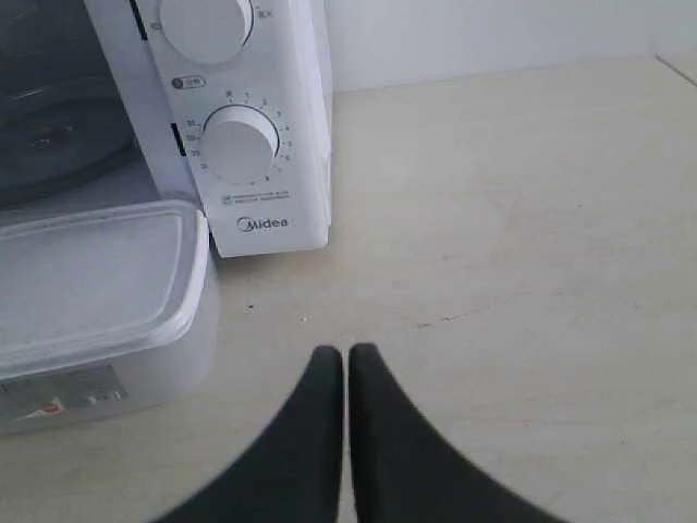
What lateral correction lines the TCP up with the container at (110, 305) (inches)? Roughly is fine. left: 5 inches
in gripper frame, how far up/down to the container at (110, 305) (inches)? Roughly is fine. down: 3 inches
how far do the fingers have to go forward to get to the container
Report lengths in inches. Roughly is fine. approximately 7 inches
